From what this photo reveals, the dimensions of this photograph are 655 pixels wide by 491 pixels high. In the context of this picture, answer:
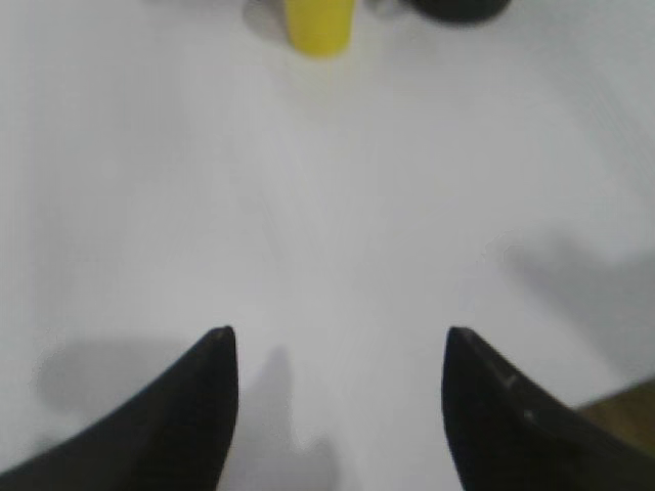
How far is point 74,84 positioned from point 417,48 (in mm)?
258

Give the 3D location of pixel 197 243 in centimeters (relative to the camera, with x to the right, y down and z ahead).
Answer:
(-8.0, 0.9, 30.7)

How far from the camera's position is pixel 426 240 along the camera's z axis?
308 millimetres

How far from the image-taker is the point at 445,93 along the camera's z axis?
36.8cm

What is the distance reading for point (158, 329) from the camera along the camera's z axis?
0.922ft

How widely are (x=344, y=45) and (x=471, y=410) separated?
34.0 cm

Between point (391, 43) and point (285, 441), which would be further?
point (391, 43)

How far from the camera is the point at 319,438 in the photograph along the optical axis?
9.98 inches

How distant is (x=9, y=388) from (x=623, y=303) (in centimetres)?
33.8

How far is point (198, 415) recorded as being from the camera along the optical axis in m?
0.089

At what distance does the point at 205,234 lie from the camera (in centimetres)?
31.0

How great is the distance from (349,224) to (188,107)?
14.9 centimetres

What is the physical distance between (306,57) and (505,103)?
0.151 meters

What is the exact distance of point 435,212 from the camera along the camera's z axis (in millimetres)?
319

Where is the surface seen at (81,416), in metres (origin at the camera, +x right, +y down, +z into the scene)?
(-0.125, 0.096, 0.259)

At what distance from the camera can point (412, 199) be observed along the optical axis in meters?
0.323

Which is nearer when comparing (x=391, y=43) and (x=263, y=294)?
(x=263, y=294)

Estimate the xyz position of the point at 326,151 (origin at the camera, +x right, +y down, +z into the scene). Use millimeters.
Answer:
(0, -52, 342)

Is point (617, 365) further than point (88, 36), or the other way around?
point (88, 36)

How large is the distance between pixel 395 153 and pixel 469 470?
0.263m

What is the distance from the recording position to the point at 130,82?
0.374 m
